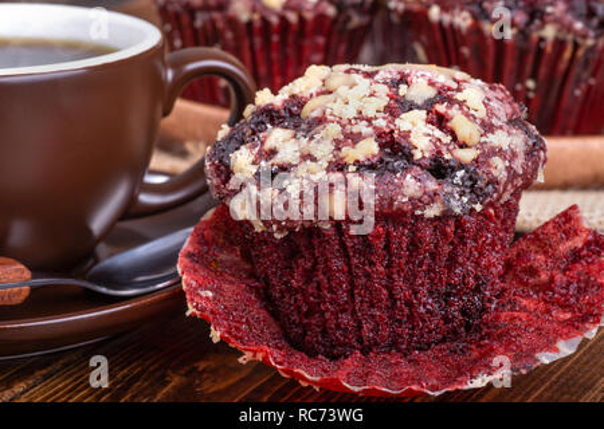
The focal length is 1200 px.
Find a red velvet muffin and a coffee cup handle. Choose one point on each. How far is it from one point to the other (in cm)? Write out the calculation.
Red velvet muffin: at (406, 199), depth ≈ 25.0 cm
Coffee cup handle: at (175, 87), depth ≈ 31.8 cm
Difference across the image ≈ 6.3 cm
Depth difference = 31.8 - 25.0 = 6.8 cm
Straight-line distance = √(difference across the image² + depth difference²) = √(6.3² + 6.8²) = 9.3 cm
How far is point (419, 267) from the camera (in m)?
0.266
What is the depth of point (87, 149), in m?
0.291
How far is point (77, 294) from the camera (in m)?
0.294
